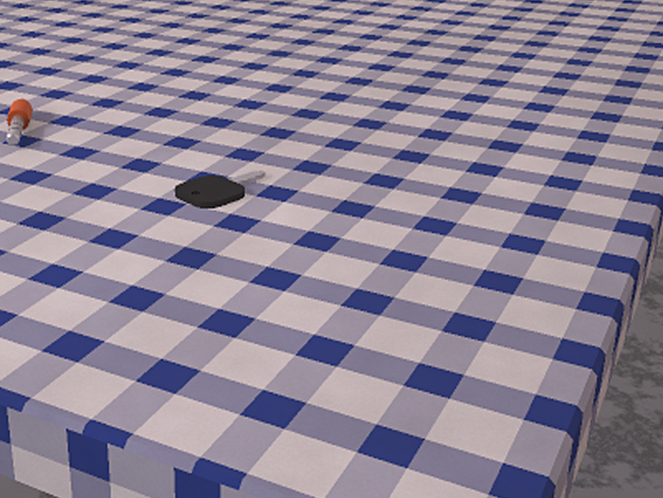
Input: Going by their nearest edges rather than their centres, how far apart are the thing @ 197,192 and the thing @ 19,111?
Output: 96 mm
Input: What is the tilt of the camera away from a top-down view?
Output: 64 degrees
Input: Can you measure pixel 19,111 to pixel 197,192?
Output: 130 mm
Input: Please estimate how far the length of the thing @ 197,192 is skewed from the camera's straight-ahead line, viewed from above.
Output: 43 degrees
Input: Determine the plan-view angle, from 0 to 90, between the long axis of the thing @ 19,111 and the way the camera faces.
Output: 12 degrees
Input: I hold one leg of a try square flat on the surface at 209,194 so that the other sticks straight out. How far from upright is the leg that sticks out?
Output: 2 degrees
